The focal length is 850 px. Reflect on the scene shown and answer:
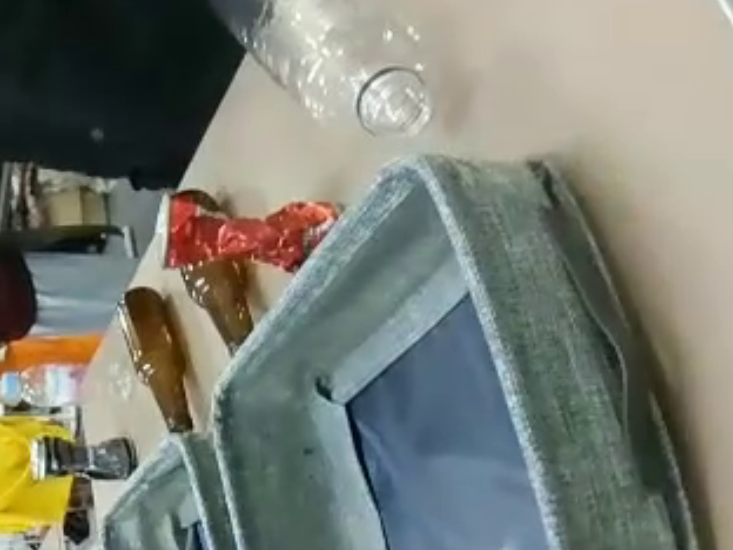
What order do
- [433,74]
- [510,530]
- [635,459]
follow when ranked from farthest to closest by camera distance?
[433,74]
[510,530]
[635,459]

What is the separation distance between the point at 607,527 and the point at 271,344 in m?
0.260

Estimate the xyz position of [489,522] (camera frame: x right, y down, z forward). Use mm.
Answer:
(68, 130, 440)

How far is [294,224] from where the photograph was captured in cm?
57.2

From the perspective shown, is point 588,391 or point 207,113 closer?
point 588,391

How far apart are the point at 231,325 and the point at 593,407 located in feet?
1.348

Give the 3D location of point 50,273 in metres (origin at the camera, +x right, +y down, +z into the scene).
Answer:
(-0.843, -0.013, 2.181)

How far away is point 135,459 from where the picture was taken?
3.461ft

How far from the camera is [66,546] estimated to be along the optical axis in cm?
223.1

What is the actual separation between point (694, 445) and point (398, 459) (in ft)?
0.721

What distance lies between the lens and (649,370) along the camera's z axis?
364 mm

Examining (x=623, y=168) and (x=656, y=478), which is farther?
(x=623, y=168)

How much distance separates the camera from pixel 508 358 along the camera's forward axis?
12.62 inches

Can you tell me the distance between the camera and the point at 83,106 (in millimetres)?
843

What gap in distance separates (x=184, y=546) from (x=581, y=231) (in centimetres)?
60.3

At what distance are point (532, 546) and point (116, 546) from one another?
0.542m

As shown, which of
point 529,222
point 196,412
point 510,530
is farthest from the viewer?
point 196,412

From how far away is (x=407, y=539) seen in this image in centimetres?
50.9

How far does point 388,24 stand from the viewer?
50.8 centimetres

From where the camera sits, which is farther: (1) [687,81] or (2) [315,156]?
(2) [315,156]

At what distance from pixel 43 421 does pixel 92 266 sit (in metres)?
0.630

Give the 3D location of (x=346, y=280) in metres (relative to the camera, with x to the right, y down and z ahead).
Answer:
(-0.010, 0.003, 0.456)

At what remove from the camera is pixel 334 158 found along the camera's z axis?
1.980ft
